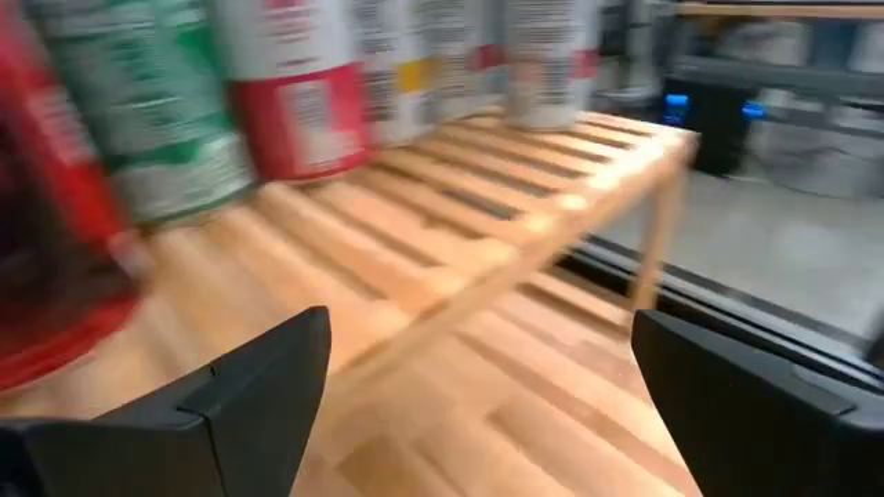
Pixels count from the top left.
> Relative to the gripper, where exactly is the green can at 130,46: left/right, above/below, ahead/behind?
12.8 cm left, 6.8 cm up and 8.2 cm forward.
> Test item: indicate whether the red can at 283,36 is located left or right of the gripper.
Left for the red can at 283,36.
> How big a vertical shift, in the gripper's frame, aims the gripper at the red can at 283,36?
Target offset 7.4 cm up.
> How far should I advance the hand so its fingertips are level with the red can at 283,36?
11.5 cm or so.
